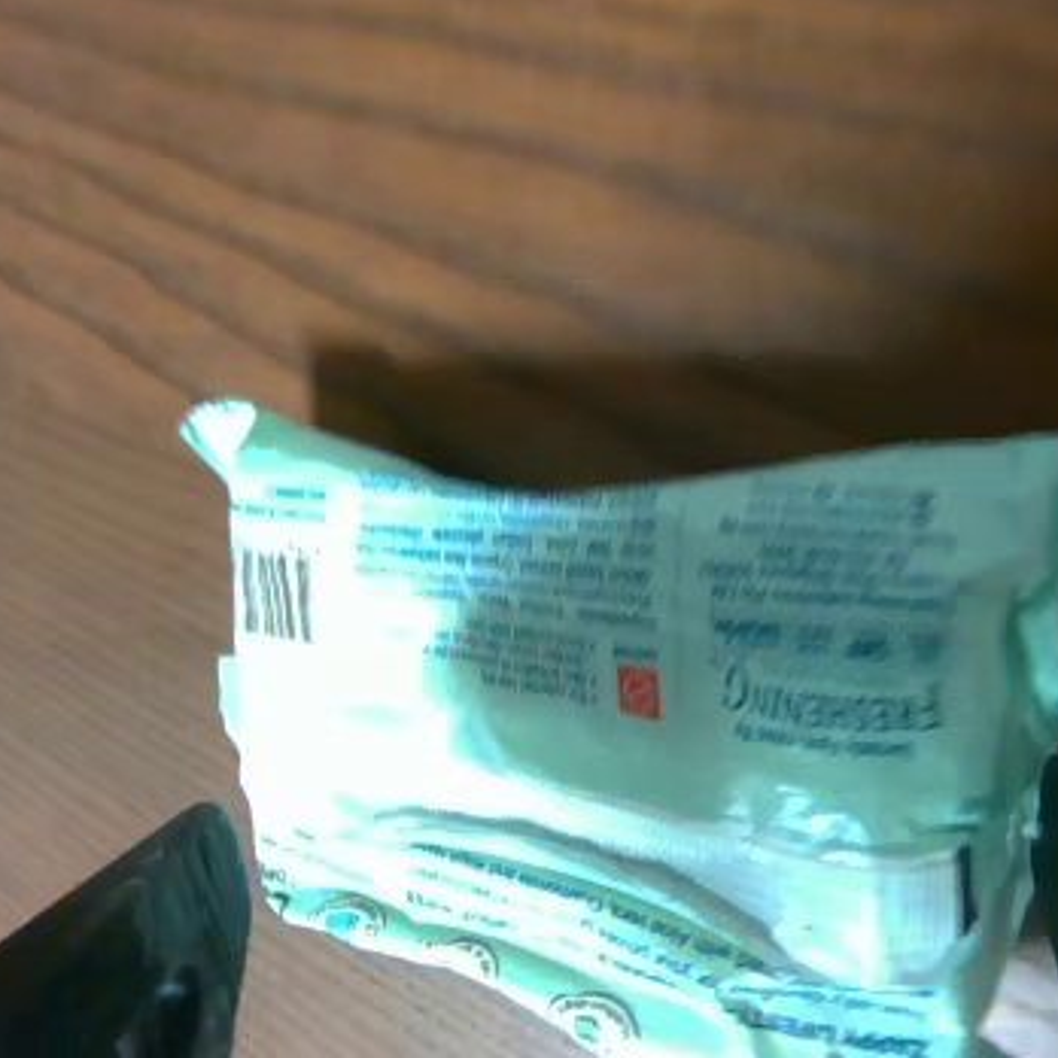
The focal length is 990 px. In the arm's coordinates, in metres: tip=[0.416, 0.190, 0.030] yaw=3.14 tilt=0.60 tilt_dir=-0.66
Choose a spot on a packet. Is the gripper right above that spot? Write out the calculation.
Packet: at (649, 694)
Where the gripper would land: (658, 825)
Gap right in the picture ≈ -0.001 m
Gap up in the picture ≈ 0.014 m
Picture right, in the arm's axes = (cos(yaw), sin(yaw)) = (cos(3.14), sin(3.14)) = (-1.000, 0.002)
Picture up, in the arm's axes = (-sin(yaw), cos(yaw)) = (-0.002, -1.000)
Move = gap right * picture right + gap up * picture up = -0.001 * (-1.000, 0.002) + 0.014 * (-0.002, -1.000) = (0.001, -0.014) m
New position = tip + move = (0.416, 0.190) + (0.001, -0.014) = (0.417, 0.176) m
Distance to move = sqrt(0.001^2 + (-0.014)^2) = 0.014 m
Lined up (within 0.02 m)? 0.014 < 0.02, so yes
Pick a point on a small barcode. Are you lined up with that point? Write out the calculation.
Small barcode: at (278, 597)
Where the gripper would land: (658, 825)
Gap right in the picture ≈ -0.053 m
Gap up in the picture ≈ 0.020 m
Picture right, in the arm's axes = (cos(yaw), sin(yaw)) = (cos(3.14), sin(3.14)) = (-1.000, 0.002)
Picture up, in the arm's axes = (-sin(yaw), cos(yaw)) = (-0.002, -1.000)
Move = gap right * picture right + gap up * picture up = -0.053 * (-1.000, 0.002) + 0.020 * (-0.002, -1.000) = (0.053, -0.020) m
New position = tip + move = (0.416, 0.190) + (0.053, -0.020) = (0.469, 0.170) m
Distance to move = sqrt(0.053^2 + (-0.020)^2) = 0.057 m
Lined up (within 0.02 m)? 0.057 >= 0.02, so no
